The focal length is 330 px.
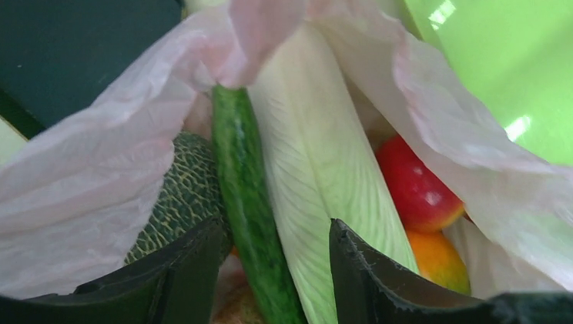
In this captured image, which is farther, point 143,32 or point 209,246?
point 143,32

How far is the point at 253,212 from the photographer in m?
0.20

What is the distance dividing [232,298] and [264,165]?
124 millimetres

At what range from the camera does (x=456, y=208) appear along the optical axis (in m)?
0.22

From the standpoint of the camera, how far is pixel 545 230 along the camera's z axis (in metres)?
0.15

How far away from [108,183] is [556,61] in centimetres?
33.8

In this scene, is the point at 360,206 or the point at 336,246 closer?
the point at 336,246

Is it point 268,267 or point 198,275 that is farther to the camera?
point 268,267

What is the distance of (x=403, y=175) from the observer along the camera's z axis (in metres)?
0.22

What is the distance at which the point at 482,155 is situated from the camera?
0.14 meters

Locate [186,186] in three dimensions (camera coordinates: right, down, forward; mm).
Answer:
(-58, 14, 194)

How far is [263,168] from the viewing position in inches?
8.02

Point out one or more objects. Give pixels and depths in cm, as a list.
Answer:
- red fruit [417, 190]: 21.5 cm
- long cucumber [250, 213]: 19.8 cm
- netted dark green melon [185, 190]: 19.4 cm
- orange-green fruit [439, 259]: 23.6 cm

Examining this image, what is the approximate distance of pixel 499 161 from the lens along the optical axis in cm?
13.6

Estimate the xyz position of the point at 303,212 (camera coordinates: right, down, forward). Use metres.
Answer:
(0.010, 0.030, 0.197)

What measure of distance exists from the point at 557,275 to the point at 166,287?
0.17 m

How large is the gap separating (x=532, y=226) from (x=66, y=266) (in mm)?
241

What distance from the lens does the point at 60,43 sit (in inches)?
11.66
